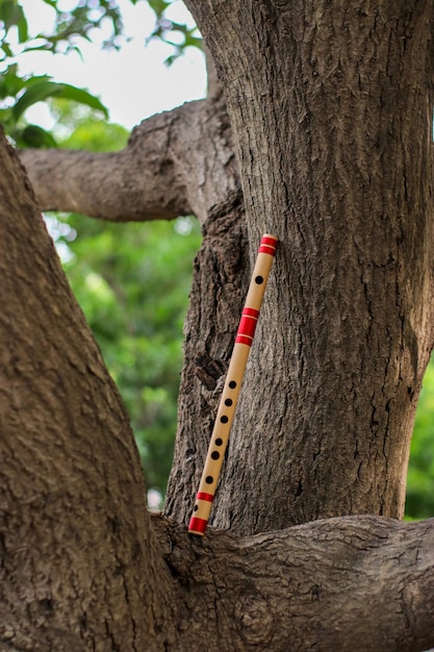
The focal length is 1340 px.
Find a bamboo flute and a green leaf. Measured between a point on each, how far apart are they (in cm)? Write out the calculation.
Bamboo flute: at (232, 387), depth ≈ 183.7 cm
Green leaf: at (55, 91), depth ≈ 232.4 cm
Difference across the image ≈ 57.5 cm
Depth difference = 232.4 − 183.7 = 48.7 cm
Distance = √(difference across the image² + depth difference²) = √(57.5² + 48.7²) = 75.4 cm
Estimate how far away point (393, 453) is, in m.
1.894
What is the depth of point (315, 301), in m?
1.802
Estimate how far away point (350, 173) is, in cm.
175.6
